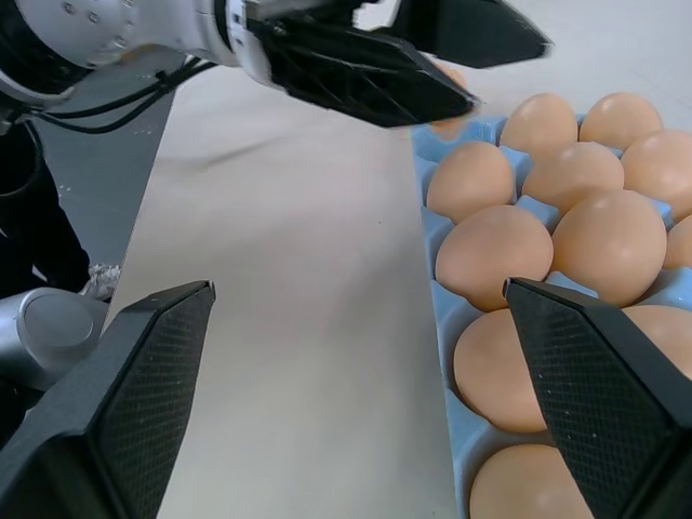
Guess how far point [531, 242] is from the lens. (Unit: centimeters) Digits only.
15.1
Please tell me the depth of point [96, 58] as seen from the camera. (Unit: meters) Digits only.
0.226
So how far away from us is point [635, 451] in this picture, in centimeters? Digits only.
6.1
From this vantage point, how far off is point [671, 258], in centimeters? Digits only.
15.3
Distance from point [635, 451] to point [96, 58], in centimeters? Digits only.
27.4
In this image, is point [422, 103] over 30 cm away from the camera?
Nope
